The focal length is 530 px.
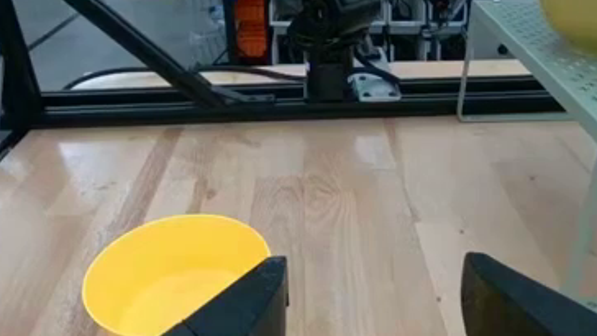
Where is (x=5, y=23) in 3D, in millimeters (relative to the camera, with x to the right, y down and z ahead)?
(-313, -154, 582)

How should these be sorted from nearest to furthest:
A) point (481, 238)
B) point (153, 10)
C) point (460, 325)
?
point (460, 325) → point (481, 238) → point (153, 10)

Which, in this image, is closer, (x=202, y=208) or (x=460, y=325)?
(x=460, y=325)

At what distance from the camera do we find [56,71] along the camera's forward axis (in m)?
2.91

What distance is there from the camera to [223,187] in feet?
1.68

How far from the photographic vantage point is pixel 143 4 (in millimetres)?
3760

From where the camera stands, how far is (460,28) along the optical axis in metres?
2.10

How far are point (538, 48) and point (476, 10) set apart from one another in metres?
0.15

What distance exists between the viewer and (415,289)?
0.38 m

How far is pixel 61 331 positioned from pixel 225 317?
337 mm

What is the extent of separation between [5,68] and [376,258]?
1.527 ft

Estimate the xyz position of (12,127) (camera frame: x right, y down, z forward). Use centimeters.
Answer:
(-33.2, -4.7, 62.8)

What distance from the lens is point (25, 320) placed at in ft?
1.23

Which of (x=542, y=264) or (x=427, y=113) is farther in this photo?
(x=427, y=113)

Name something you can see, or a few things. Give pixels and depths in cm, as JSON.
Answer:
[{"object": "yellow bowl", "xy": [173, 281], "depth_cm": 39.3}]

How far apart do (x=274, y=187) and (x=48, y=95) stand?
1.142 feet

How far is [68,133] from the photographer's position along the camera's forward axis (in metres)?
0.63

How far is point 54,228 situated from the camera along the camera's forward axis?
1.529ft
